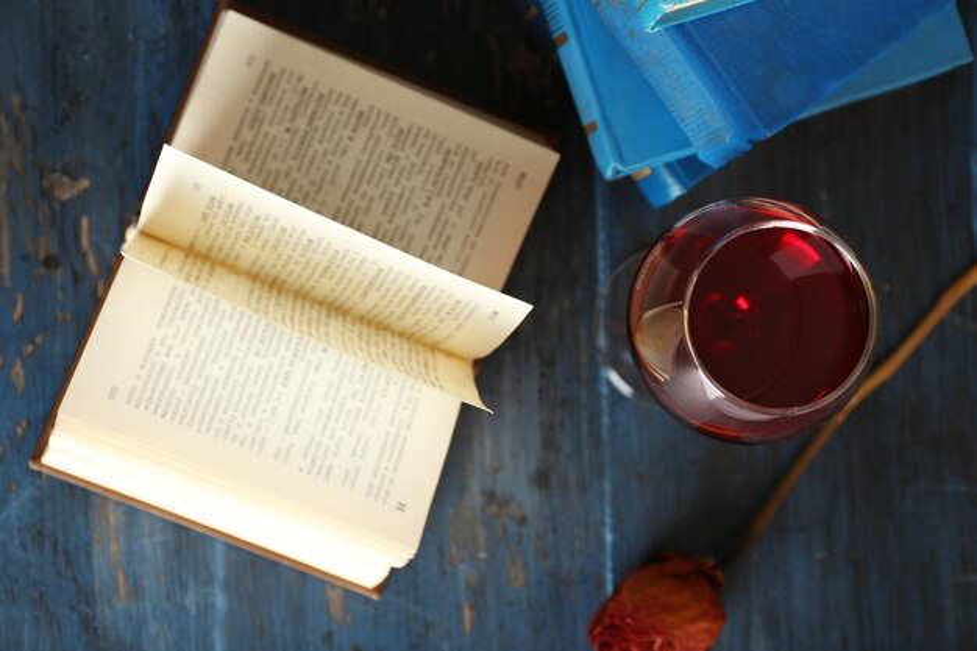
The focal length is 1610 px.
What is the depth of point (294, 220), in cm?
71.0
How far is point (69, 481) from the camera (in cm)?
74.8
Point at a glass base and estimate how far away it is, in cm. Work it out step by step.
Pixel: (618, 333)
Edge pixels: (615, 269), (625, 397)
Size in pixels = √((625 − 615)² + (397 − 269)²) = 128 px
Actual size ≈ 6.2 cm
Distance from the camera = focal length × actual size ÷ size in pixels = 1610 × 6.2 ÷ 128 = 78.0 cm
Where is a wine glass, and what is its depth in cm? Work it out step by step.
Pixel: (749, 320)
Edge pixels: (618, 305), (871, 342)
Size in pixels = √((871 − 618)² + (342 − 305)²) = 256 px
Actual size ≈ 10.5 cm
Distance from the camera = focal length × actual size ÷ size in pixels = 1610 × 10.5 ÷ 256 = 66.0 cm
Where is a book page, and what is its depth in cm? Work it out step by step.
Pixel: (320, 275)
Edge pixels: (145, 200), (492, 350)
Size in pixels = √((492 − 145)² + (350 − 200)²) = 378 px
Actual size ≈ 17.0 cm
Distance from the camera = focal length × actual size ÷ size in pixels = 1610 × 17.0 ÷ 378 = 72.4 cm
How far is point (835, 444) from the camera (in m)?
0.787
